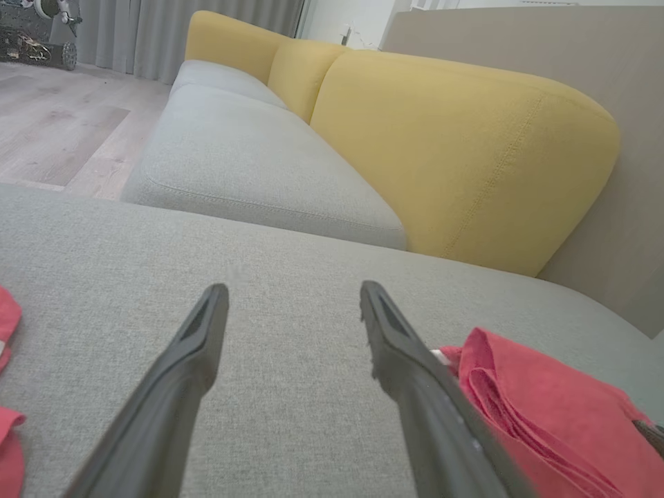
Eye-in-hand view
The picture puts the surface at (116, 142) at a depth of 1470 millimetres.
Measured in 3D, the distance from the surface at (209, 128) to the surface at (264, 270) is 591 millimetres.
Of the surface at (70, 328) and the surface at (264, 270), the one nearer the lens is the surface at (70, 328).
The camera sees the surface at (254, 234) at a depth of 403 millimetres.
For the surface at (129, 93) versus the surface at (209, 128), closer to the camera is the surface at (209, 128).
